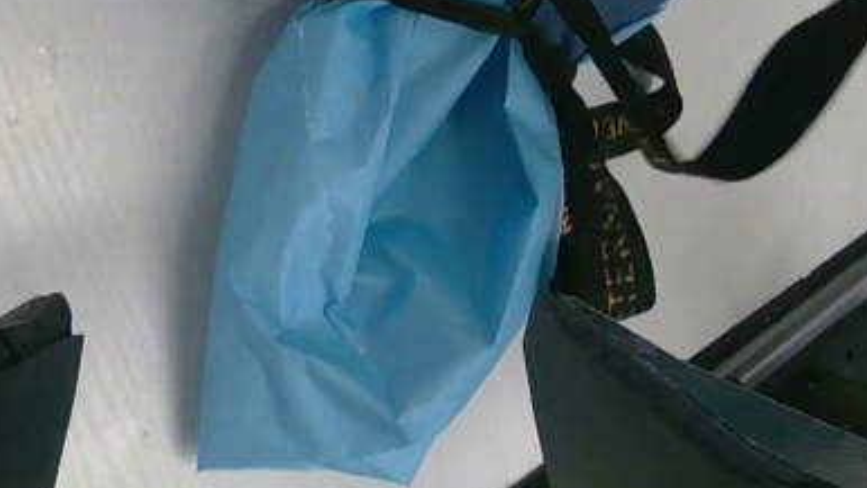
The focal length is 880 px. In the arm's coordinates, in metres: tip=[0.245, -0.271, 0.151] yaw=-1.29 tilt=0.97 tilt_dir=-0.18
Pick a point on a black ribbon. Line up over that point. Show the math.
Black ribbon: at (603, 268)
Where the gripper would land: (55, 247)
Gap right in the picture ≈ 0.153 m
Gap up in the picture ≈ -0.009 m
Picture right, in the arm's axes = (cos(yaw), sin(yaw)) = (cos(-1.29), sin(-1.29)) = (0.277, -0.961)
Picture up, in the arm's axes = (-sin(yaw), cos(yaw)) = (0.961, 0.277)
Move = gap right × picture right + gap up × picture up = 0.153 × (0.277, -0.961) + (-0.009) × (0.961, 0.277) = (0.034, -0.150) m
Goal = tip + move = (0.245, -0.271) + (0.034, -0.150) = (0.279, -0.421) m
Distance to move = √(0.034² + (-0.150)²) = 0.154 m
Lined up before moving (within 0.02 m)? 0.154 ≥ 0.02, so no
